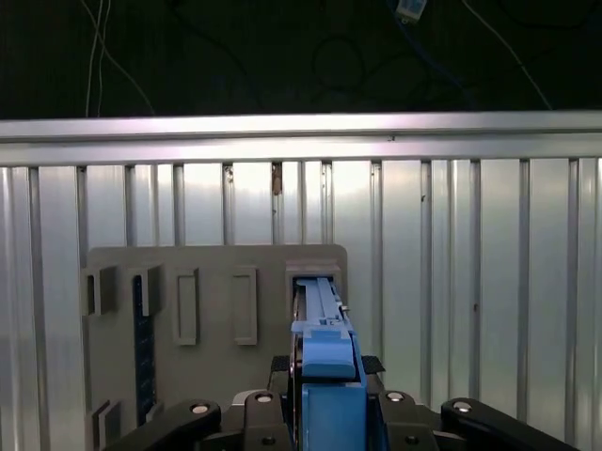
Along the camera's viewing axis, the fixture seen at [207, 282] is 29.2cm out.
Going straight from the blue-railed disk seen at [325, 318] to the spot at [153, 114] covers 114.3cm.
In this image, the depth of the spot at [584, 197] is roughly 29.5cm.
Along the camera's viewing axis, the blue-railed disk seen at [325, 318] is 15.5cm out.
Of the spot at [586, 73] and the spot at [134, 340], the one sitting further away is the spot at [586, 73].
In camera coordinates, the spot at [333, 39] has a depth of 110.2cm.
Between the spot at [291, 411] and the spot at [153, 114], the lens is nearest to the spot at [291, 411].
